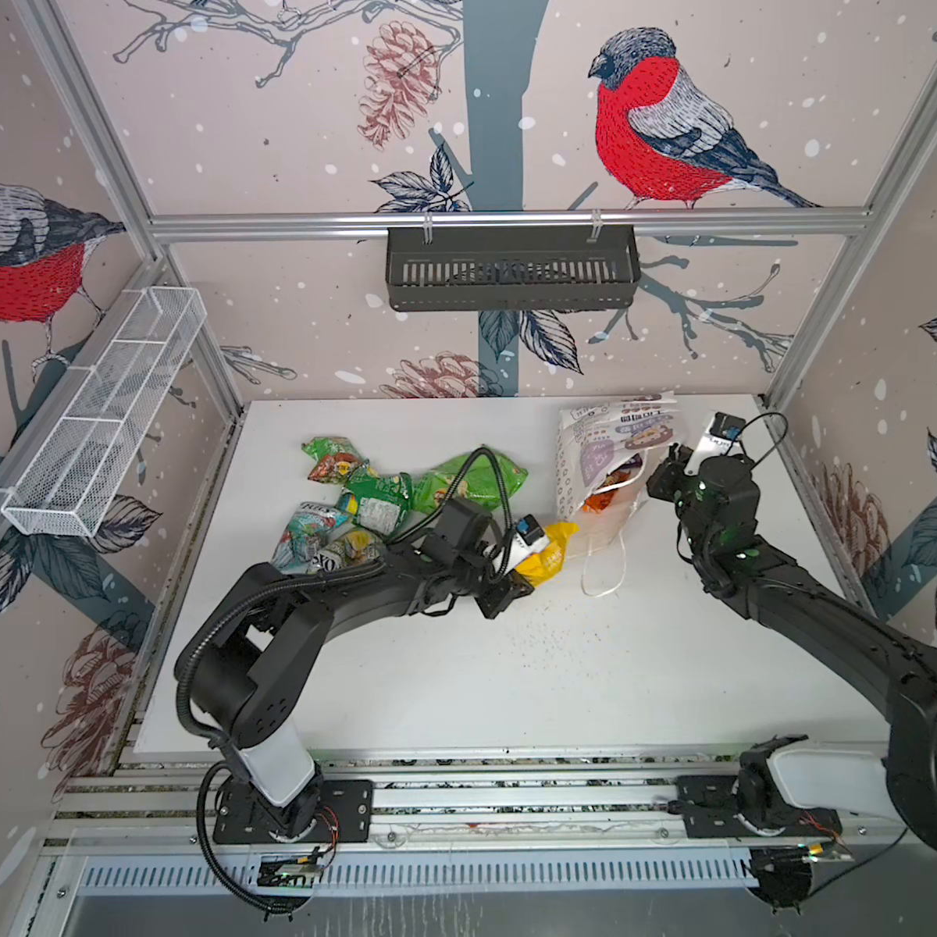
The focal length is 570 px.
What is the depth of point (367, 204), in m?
0.943
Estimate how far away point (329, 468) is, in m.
1.053
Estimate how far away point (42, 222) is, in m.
0.751
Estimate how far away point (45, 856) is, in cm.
72.3
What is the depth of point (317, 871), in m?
0.706
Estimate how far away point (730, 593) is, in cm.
62.9
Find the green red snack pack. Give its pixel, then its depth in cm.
(335, 458), 105.6 cm
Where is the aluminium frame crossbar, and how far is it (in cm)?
(161, 226), 93.4 cm
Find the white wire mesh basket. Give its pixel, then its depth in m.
(62, 493), 0.700 m
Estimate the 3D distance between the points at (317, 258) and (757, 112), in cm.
74.1
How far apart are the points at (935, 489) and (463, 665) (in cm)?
73.6
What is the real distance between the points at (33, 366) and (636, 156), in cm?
91.5
